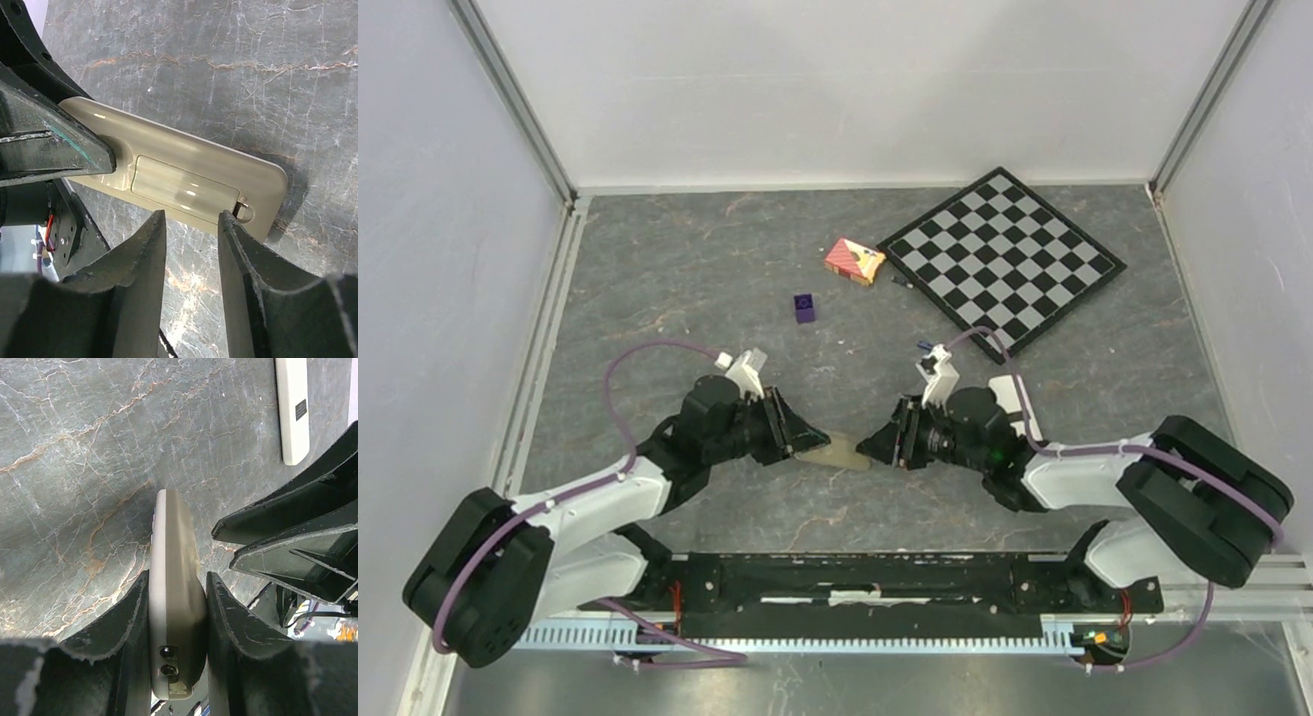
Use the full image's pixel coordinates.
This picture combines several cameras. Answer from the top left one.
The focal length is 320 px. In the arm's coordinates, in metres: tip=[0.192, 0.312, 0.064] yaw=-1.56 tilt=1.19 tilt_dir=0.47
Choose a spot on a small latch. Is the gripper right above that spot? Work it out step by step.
Small latch: at (243, 209)
Going straight down, the gripper lands at: (264, 215)
Gap right in the picture ≈ 0.007 m (measured in the arm's xy plane; from this camera angle, the point appears left of the landing spot)
Gap up in the picture ≈ 0.004 m
Picture right, in the arm's axes = (cos(yaw), sin(yaw)) = (cos(-1.56), sin(-1.56)) = (0.011, -1.000)
Picture up, in the arm's axes = (-sin(yaw), cos(yaw)) = (1.000, 0.011)
Move = gap right × picture right + gap up × picture up = 0.007 × (0.011, -1.000) + 0.004 × (1.000, 0.011) = (0.004, -0.007) m
Target = tip + move = (0.192, 0.312) + (0.004, -0.007) = (0.196, 0.305) m
Length of the move = √(0.004² + (-0.007)²) = 0.008 m
Lined up (within 0.02 m)? 0.008 < 0.02, so yes
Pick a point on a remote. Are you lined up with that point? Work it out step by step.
Remote: at (178, 175)
Going straight down, the gripper lands at: (264, 215)
Gap right in the picture ≈ -0.015 m
Gap up in the picture ≈ 0.021 m
Picture right, in the arm's axes = (cos(yaw), sin(yaw)) = (cos(-1.56), sin(-1.56)) = (0.011, -1.000)
Picture up, in the arm's axes = (-sin(yaw), cos(yaw)) = (1.000, 0.011)
Move = gap right × picture right + gap up × picture up = -0.015 × (0.011, -1.000) + 0.021 × (1.000, 0.011) = (0.021, 0.015) m
Target = tip + move = (0.192, 0.312) + (0.021, 0.015) = (0.213, 0.327) m
Length of the move = √(0.021² + 0.015²) = 0.026 m
Lined up (within 0.02 m)? 0.026 ≥ 0.02, so no
